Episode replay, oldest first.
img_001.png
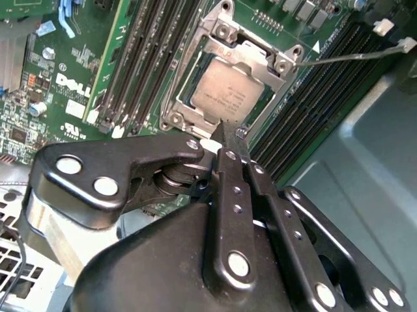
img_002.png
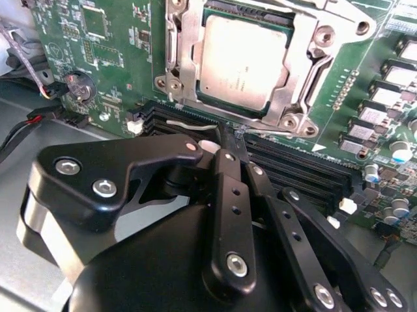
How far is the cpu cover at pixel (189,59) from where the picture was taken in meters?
0.136

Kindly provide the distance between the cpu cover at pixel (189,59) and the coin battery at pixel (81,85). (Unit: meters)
0.093

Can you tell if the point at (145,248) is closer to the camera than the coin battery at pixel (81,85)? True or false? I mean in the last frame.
True

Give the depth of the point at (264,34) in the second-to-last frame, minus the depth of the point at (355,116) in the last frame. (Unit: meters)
0.037

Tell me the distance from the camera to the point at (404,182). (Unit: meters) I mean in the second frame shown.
0.145

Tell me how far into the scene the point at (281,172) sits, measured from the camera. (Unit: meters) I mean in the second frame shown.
0.172

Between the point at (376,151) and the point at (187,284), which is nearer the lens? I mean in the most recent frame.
point at (187,284)

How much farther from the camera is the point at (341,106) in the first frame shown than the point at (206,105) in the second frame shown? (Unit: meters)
0.038

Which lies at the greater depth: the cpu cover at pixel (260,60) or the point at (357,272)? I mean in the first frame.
cpu cover at pixel (260,60)

